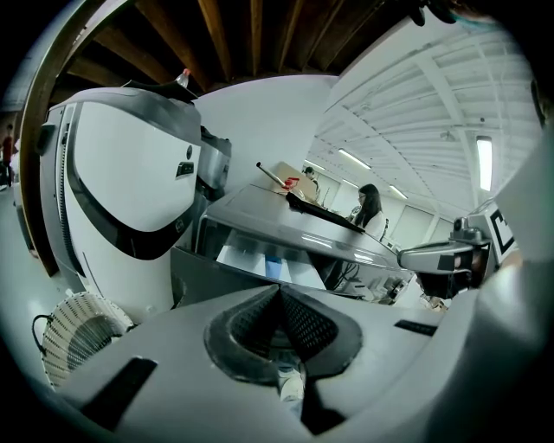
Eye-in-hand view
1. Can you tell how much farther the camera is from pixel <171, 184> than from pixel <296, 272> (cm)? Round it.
15
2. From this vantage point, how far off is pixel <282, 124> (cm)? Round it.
127
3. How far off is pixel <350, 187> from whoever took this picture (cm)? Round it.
468
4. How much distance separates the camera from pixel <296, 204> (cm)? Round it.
47
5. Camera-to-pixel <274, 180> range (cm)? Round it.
96
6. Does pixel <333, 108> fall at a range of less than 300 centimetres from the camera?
Yep.
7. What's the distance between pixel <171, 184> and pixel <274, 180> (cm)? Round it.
72
